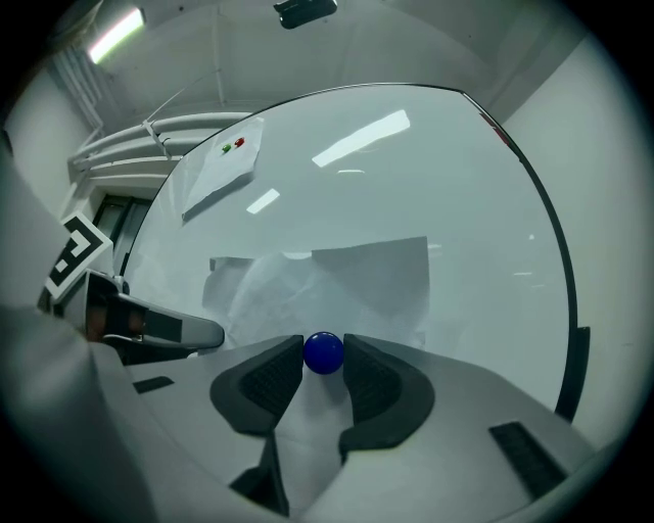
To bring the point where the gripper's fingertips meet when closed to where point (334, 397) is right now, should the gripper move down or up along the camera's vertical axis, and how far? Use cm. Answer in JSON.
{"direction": "down", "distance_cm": 5.8}

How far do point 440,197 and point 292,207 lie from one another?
16.2 centimetres

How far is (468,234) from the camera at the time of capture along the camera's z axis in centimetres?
11.3

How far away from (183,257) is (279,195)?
0.202m

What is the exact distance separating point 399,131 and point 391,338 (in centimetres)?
27.0

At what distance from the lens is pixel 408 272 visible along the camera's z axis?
11.6 cm

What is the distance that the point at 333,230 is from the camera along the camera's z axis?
149mm

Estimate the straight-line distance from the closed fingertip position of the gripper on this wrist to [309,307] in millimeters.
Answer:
27

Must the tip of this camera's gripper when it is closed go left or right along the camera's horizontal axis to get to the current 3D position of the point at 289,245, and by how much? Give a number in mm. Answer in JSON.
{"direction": "left", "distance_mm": 32}

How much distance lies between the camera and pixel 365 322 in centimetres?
11.9

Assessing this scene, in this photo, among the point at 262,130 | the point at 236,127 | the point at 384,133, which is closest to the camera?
the point at 384,133

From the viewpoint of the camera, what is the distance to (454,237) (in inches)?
4.57

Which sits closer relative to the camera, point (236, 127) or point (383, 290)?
point (383, 290)

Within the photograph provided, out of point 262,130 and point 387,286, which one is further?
point 262,130

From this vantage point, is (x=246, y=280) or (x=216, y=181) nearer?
(x=246, y=280)

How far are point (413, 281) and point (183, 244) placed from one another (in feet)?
1.151

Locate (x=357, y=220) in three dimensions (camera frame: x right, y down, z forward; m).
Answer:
(0.029, -0.038, 0.146)

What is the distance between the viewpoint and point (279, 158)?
0.220m

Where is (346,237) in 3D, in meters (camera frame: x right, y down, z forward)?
(0.018, -0.020, 0.142)

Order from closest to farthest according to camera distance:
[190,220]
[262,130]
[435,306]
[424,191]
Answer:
[435,306] → [424,191] → [190,220] → [262,130]

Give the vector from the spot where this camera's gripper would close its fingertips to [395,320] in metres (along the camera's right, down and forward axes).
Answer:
(0.059, -0.006, 0.000)

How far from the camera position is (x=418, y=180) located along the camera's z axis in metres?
0.144

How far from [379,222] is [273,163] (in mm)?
198

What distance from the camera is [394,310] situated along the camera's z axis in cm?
10.9

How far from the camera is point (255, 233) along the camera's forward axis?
17.5cm

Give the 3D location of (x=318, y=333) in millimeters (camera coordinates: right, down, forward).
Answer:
(-6, 53, 103)

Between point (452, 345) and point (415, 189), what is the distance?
5.86 inches
